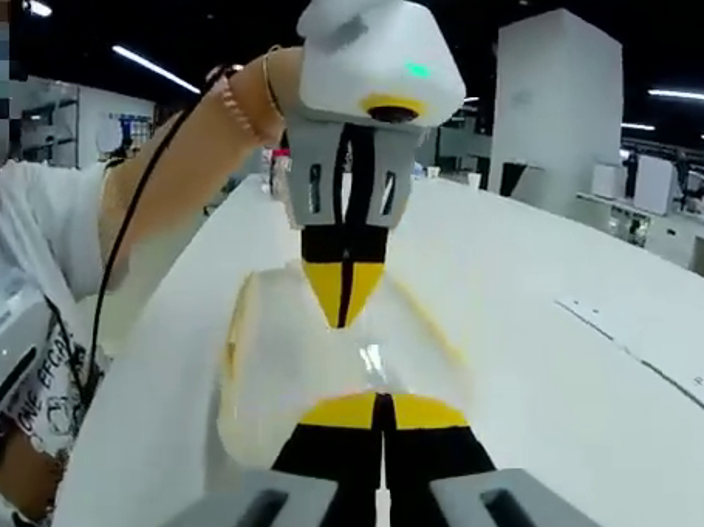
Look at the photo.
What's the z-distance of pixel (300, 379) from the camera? 26.8 cm
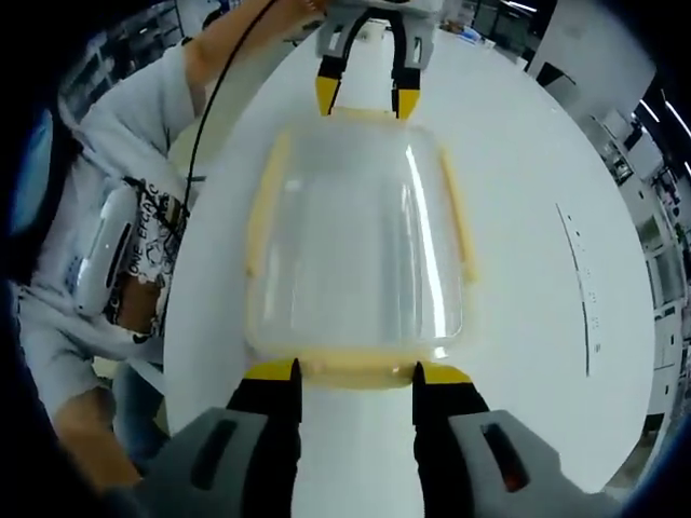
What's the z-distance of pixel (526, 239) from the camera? 24.1 cm
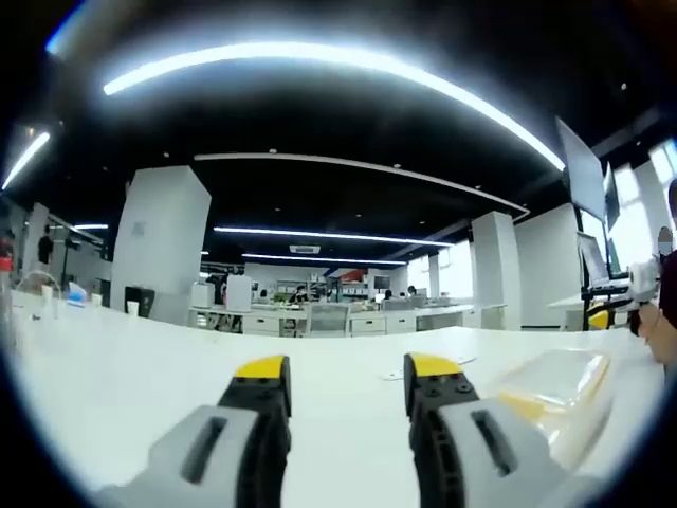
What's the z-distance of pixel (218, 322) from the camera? 247.6 cm
